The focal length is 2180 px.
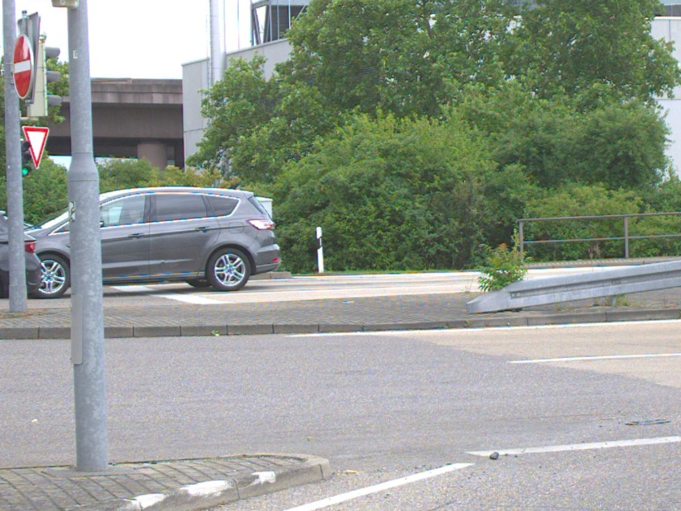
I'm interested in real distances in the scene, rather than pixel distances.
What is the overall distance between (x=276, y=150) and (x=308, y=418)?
64123mm

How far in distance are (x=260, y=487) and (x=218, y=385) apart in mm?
6979

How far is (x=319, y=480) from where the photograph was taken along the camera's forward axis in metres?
11.4

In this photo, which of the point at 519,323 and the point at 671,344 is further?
the point at 519,323

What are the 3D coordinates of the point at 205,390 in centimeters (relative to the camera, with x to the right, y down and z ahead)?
(-106, 106, 1722)

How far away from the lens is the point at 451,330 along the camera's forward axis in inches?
940

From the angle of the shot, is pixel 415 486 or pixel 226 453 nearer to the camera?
pixel 415 486

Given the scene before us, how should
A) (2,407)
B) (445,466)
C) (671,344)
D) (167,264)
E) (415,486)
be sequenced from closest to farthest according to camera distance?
(415,486) → (445,466) → (2,407) → (671,344) → (167,264)

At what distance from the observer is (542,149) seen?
175 ft

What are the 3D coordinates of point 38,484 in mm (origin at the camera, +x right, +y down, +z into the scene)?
(-1502, 1132, 10911)

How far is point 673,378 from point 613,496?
6.99 metres

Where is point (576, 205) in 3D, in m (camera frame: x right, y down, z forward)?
(5.45, -1.15, 50.53)

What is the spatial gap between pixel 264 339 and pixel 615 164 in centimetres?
3150

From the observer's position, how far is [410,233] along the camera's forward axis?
5080 centimetres

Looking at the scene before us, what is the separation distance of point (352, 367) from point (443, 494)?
26.4ft

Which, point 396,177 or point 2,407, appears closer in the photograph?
point 2,407

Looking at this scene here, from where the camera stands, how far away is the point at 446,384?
1768 centimetres

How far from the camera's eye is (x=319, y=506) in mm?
10817

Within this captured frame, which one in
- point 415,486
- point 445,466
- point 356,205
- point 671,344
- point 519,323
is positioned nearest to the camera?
point 415,486

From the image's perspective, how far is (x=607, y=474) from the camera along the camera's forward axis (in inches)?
474

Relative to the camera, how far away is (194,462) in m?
12.9

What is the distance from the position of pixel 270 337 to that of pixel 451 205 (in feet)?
93.1

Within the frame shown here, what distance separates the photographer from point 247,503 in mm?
10647
